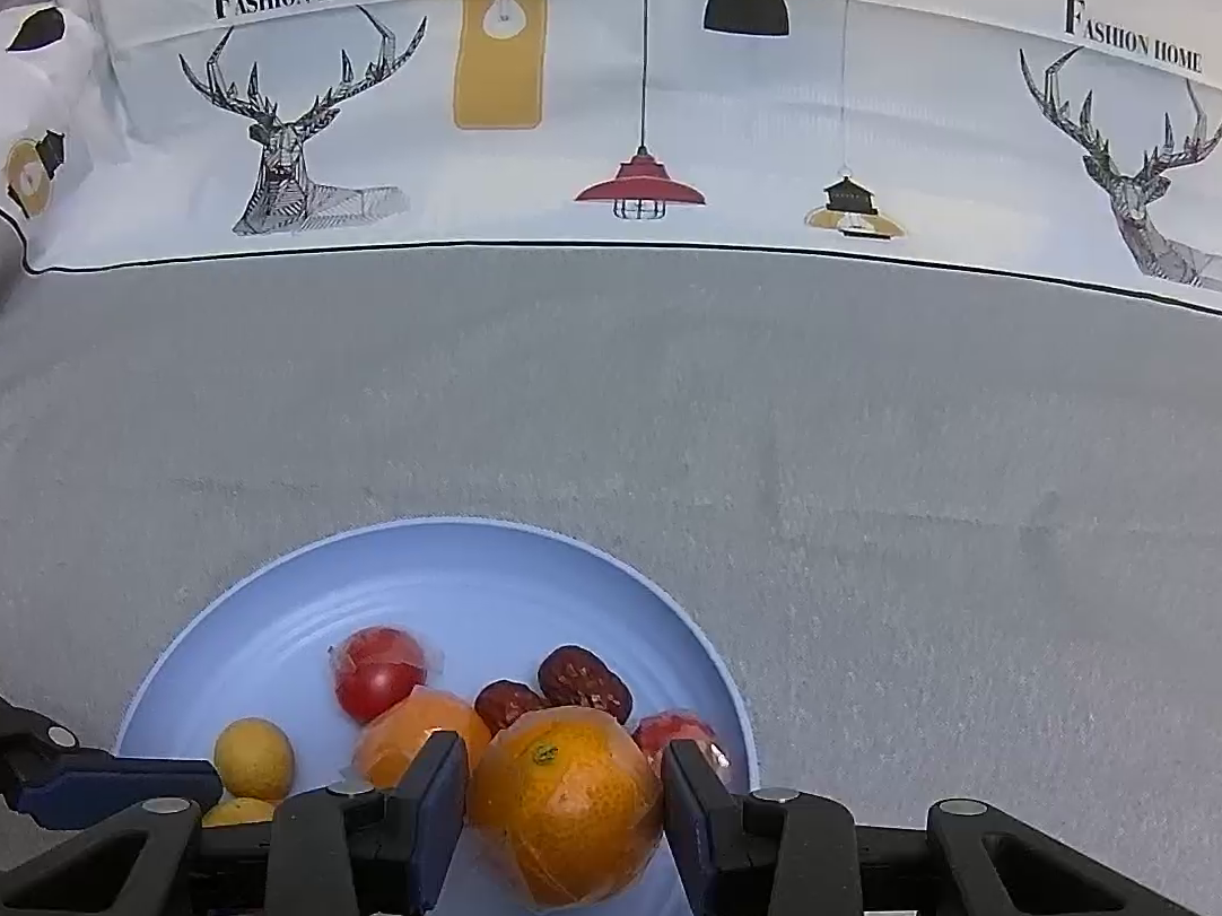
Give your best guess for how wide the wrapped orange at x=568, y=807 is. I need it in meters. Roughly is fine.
~0.03 meters
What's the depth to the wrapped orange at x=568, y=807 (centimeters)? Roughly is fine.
~13 centimeters
